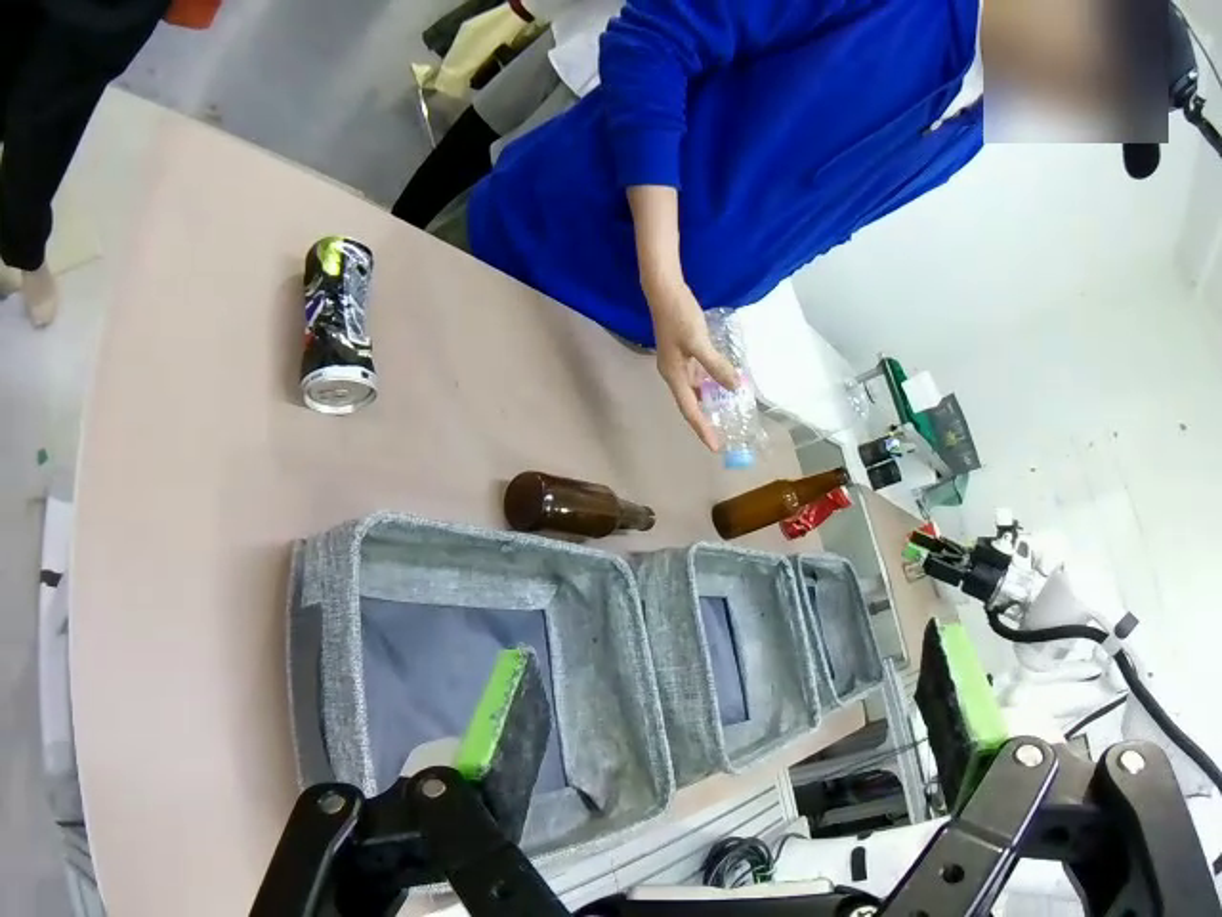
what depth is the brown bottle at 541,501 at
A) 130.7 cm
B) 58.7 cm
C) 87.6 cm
B
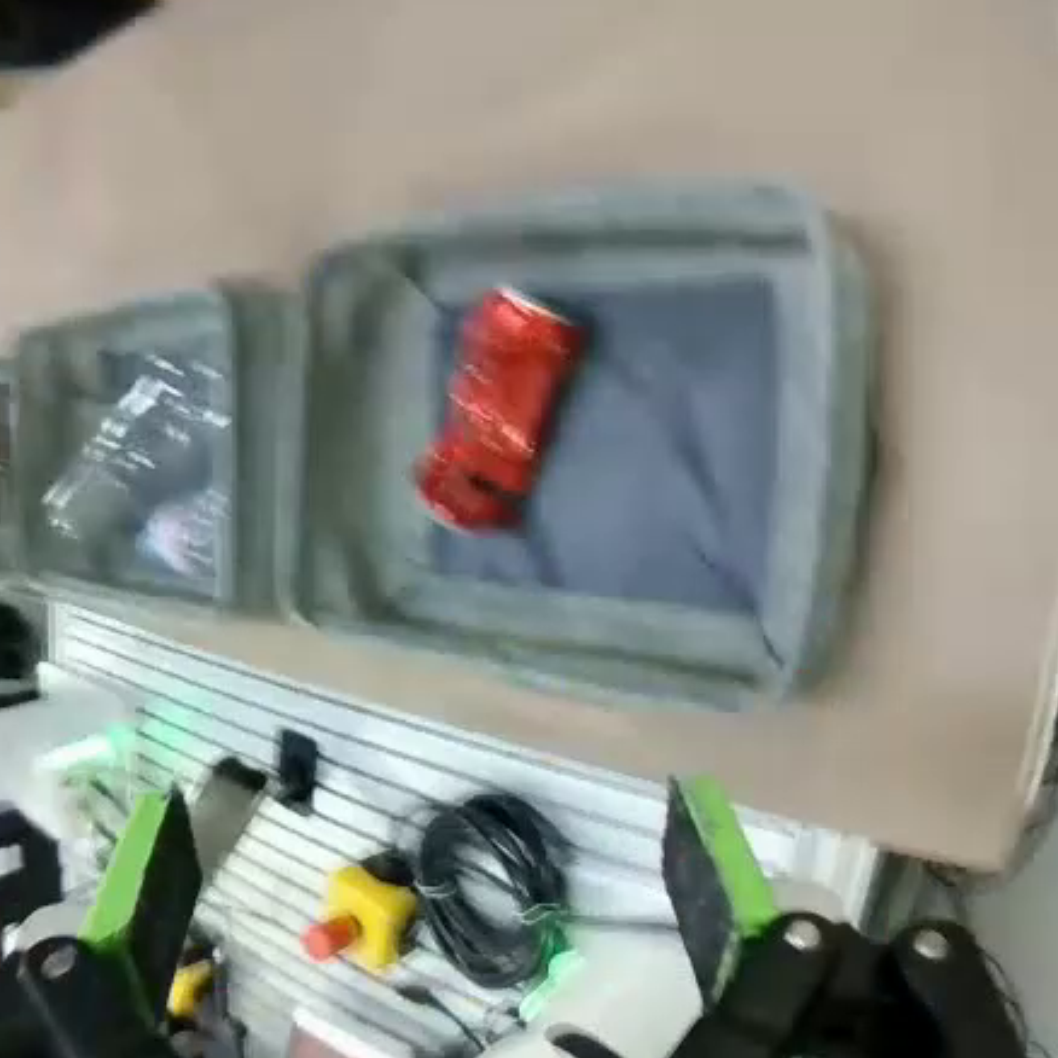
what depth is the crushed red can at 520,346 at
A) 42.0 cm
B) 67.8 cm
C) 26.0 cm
A
